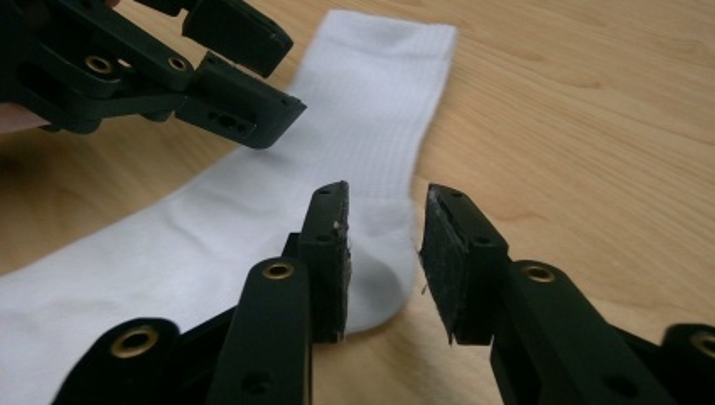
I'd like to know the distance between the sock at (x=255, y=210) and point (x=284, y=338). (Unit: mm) 97 mm.
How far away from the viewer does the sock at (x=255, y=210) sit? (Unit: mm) 146 mm.
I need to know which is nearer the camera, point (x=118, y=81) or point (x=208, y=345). Point (x=208, y=345).
